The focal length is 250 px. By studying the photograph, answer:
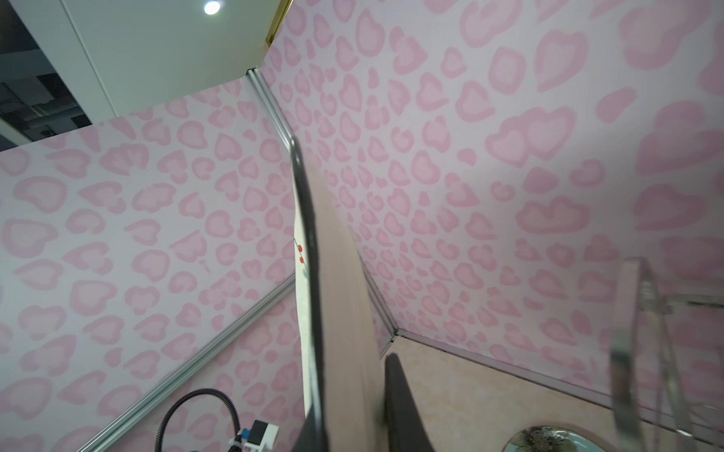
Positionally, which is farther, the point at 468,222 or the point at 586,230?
the point at 468,222

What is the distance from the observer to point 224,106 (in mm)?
717

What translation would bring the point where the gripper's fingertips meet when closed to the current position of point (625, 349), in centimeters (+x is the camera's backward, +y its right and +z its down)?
(-8.2, 18.6, 2.9)

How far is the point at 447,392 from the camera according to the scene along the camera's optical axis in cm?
65.2

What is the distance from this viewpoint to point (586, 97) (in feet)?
1.062

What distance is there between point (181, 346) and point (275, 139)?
0.586 meters

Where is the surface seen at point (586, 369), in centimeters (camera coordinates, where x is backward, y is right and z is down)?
(-50.6, 45.4, 26.6)

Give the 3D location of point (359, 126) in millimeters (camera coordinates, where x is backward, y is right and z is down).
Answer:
(-610, 1, -228)

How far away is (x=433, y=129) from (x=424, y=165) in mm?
77

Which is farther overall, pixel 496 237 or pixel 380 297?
pixel 380 297

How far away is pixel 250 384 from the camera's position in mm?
706

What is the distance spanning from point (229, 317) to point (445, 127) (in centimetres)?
68.7

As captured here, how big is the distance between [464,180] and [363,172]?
0.897 ft

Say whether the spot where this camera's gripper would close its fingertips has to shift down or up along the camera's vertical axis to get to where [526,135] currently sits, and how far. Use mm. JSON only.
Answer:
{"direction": "up", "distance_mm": 183}

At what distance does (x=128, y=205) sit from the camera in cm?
58.8

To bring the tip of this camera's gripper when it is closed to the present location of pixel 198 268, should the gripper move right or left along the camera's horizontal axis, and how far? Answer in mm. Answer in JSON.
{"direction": "left", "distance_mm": 417}

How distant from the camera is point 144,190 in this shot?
0.607 m

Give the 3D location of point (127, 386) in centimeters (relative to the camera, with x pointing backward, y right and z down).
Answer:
(-56.4, -51.8, 33.2)

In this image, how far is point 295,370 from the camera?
2.558 feet

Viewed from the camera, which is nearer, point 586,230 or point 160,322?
point 586,230

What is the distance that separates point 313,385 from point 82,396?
2.564ft

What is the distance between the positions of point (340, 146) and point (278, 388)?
2.232 feet

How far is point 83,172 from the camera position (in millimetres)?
550

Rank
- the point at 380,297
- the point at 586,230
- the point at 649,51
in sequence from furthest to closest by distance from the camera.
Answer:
the point at 380,297
the point at 586,230
the point at 649,51

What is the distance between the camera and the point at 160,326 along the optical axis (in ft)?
1.979

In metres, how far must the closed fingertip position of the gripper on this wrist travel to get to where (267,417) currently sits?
0.823

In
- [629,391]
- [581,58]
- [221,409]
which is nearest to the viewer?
[629,391]
